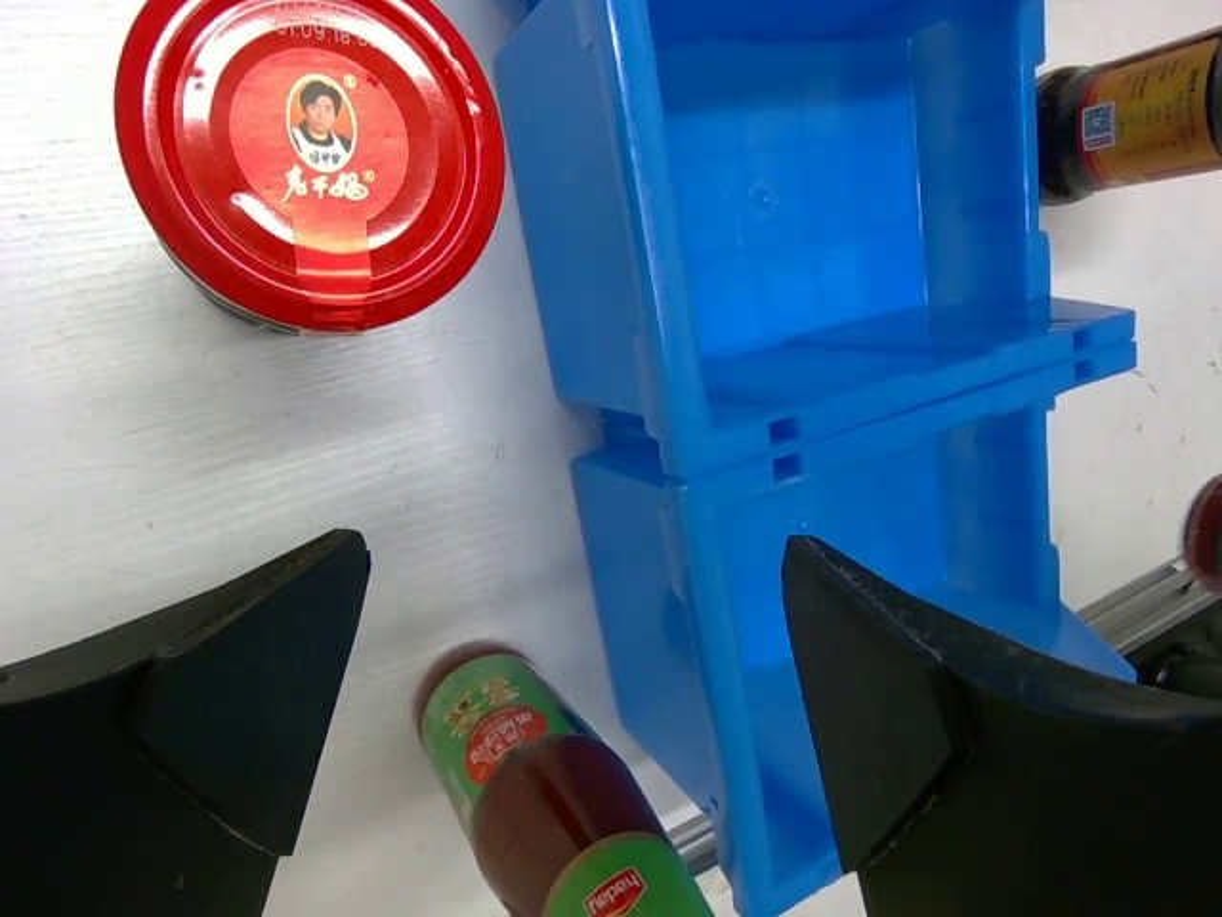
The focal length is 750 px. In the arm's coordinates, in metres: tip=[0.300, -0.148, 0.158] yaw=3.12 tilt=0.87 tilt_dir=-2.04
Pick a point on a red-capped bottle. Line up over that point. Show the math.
Red-capped bottle: pixel (310, 163)
Where the gripper would land: (405, 466)
Offset right in the image ≈ -0.045 m
Offset up in the image ≈ 0.071 m
Image right, in the arm's axes = (cos(yaw), sin(yaw)) = (cos(3.12), sin(3.12)) = (-1.000, 0.022)
Image up, in the arm's axes = (-sin(yaw), cos(yaw)) = (-0.022, -1.000)
Move = offset right * image right + offset up * image up = -0.045 * (-1.000, 0.022) + 0.071 * (-0.022, -1.000) = (0.043, -0.072) m
New position = tip + move = (0.300, -0.148) + (0.043, -0.072) = (0.343, -0.220) m
Length of the move = sqrt(0.043^2 + (-0.072)^2) = 0.084 m
Lined up to begin with (within 0.02 m)? 0.084 >= 0.02, so no
